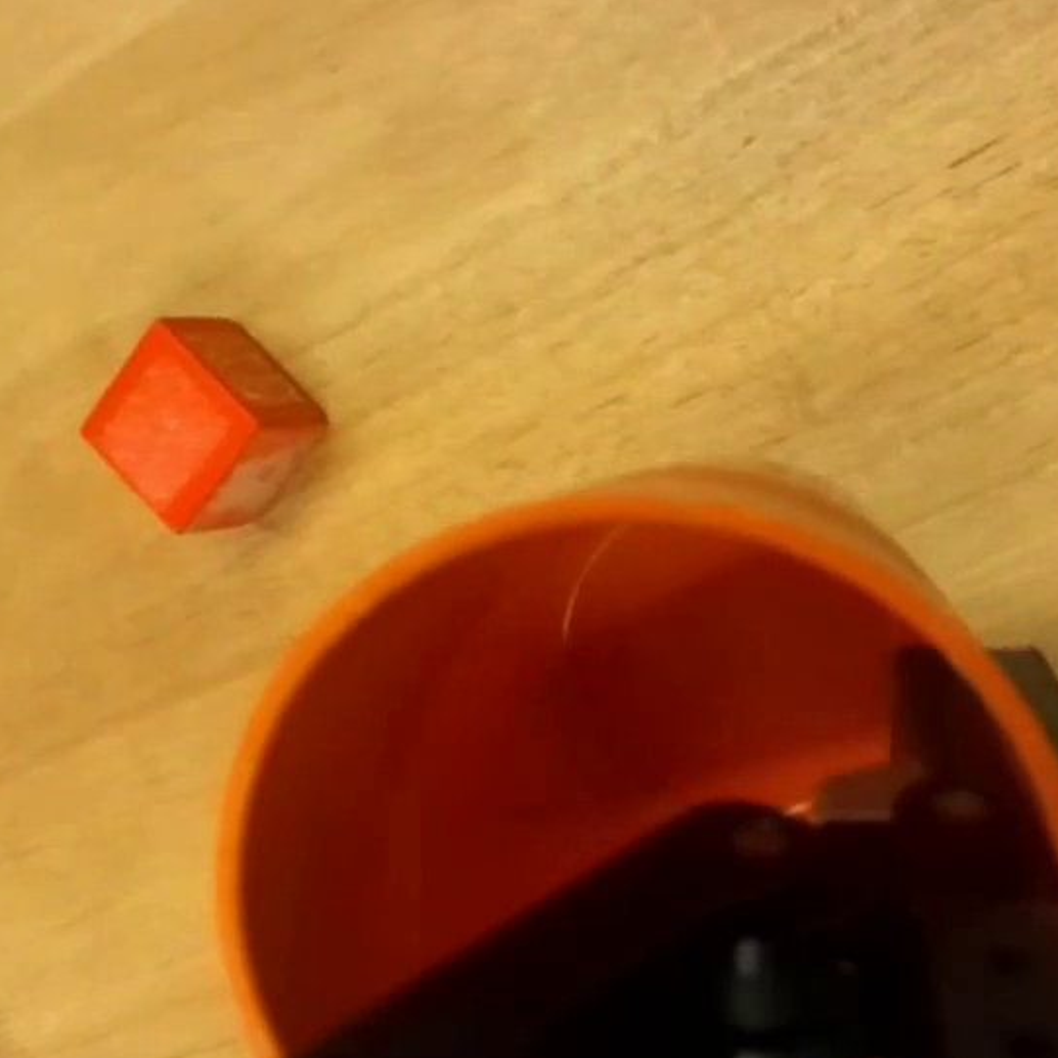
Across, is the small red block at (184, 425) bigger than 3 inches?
no

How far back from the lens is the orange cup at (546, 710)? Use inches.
roughly 7.8 inches

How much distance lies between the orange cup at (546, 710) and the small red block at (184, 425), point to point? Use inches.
roughly 6.7 inches

